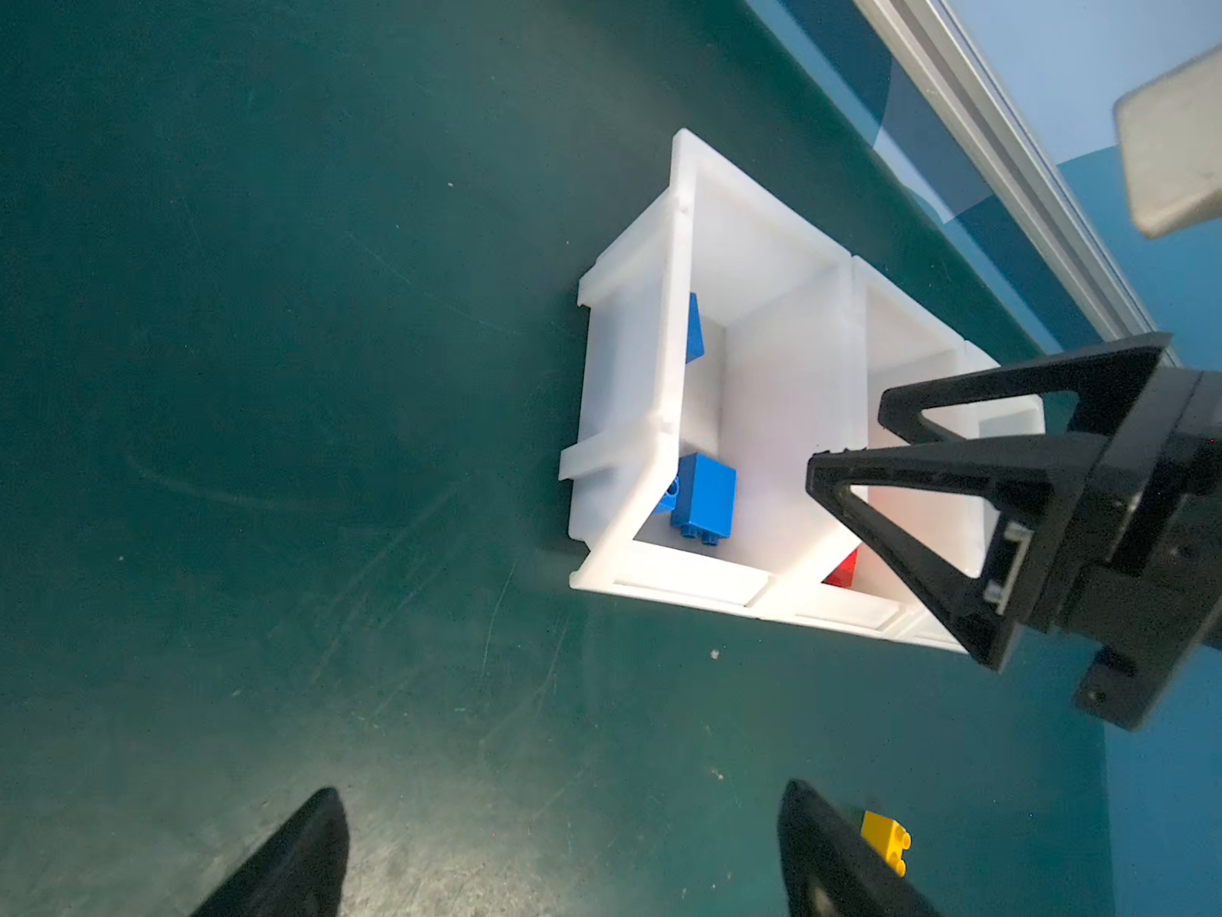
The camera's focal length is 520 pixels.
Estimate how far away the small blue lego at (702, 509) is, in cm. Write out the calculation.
Physical span ~ 4.1 cm
Edges: (698, 537), (711, 459)
Apparent span = sqrt((711 - 698)**2 + (537 - 459)**2) = 79 px
Depth = focal length * physical span / apparent span = 520 * 4.1 / 79 = 27.0 cm
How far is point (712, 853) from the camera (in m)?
0.28
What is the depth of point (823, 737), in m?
0.34
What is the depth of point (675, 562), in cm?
23.2
